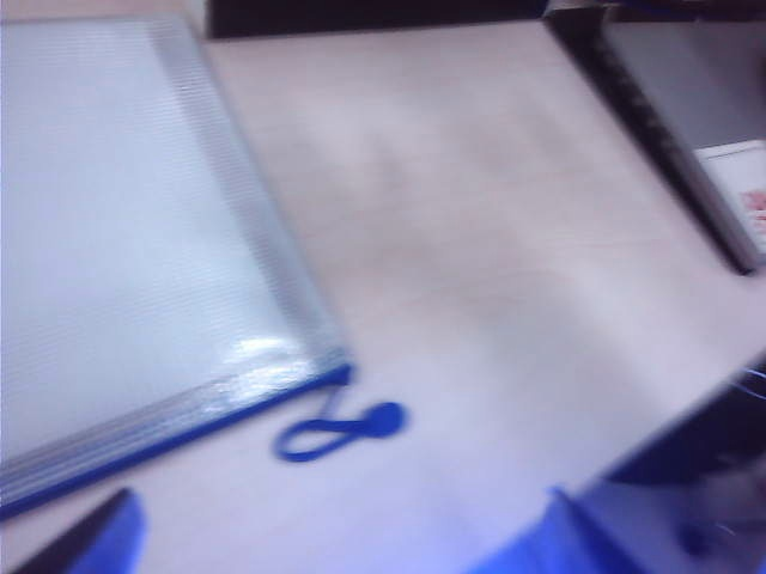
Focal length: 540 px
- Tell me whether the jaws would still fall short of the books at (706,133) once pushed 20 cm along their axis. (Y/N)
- Y.
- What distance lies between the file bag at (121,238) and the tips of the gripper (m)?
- It's 0.205 m.
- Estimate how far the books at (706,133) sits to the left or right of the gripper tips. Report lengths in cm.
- From here, 25.1 cm right.
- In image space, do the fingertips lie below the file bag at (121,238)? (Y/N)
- Y.
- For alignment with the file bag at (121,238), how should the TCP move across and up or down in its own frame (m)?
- Shift 0.118 m left and 0.023 m down.
